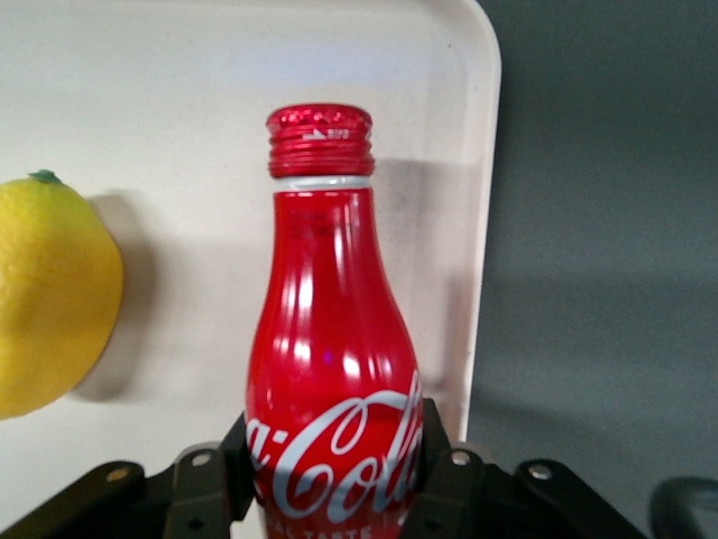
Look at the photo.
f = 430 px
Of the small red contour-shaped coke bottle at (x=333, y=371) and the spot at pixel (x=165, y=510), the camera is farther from the small red contour-shaped coke bottle at (x=333, y=371).
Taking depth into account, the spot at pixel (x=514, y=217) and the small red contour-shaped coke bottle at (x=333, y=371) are 11.0 cm apart.
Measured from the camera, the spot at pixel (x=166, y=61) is 17.5 cm away.
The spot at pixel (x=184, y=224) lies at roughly 17.8 cm from the camera.
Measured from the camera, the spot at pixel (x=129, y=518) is 9.5 cm away.
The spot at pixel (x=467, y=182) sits 17.1 cm from the camera.
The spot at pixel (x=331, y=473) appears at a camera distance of 10.1 cm.
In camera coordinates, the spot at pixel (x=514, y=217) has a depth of 17.4 cm.
